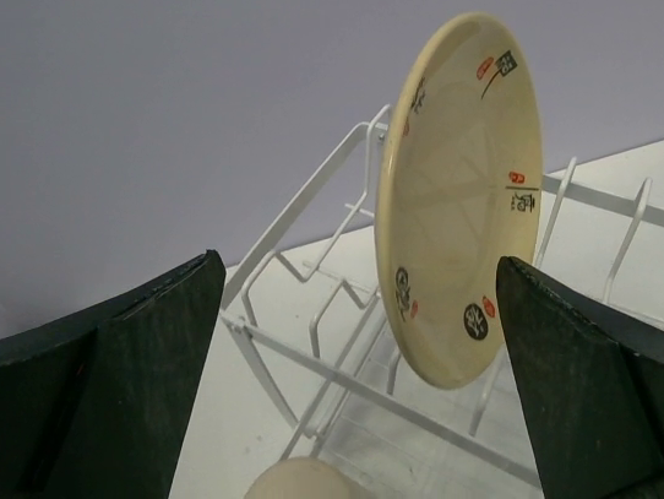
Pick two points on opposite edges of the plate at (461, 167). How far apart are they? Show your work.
Physical size ≈ 14.3 cm
Edges: (443, 388), (474, 13)
Size in the image = √((474 − 443)² + (388 − 13)²) = 376 px
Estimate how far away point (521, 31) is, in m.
0.44
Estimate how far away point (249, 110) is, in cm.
41.2
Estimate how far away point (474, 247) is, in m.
0.23
